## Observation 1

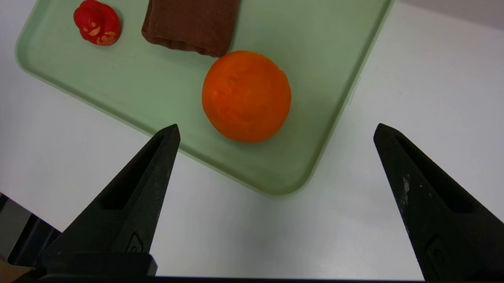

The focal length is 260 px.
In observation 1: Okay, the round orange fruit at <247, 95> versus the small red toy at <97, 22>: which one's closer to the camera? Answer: round orange fruit
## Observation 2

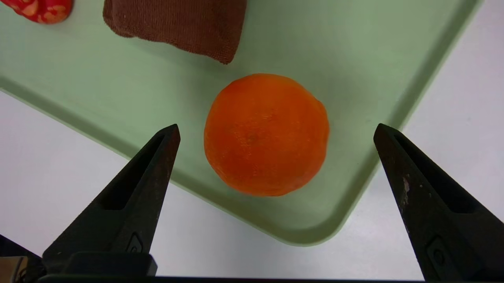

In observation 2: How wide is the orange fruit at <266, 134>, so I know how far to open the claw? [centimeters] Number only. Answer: 6.7
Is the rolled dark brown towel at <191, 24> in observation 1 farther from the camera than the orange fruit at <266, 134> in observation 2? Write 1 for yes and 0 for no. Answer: 1
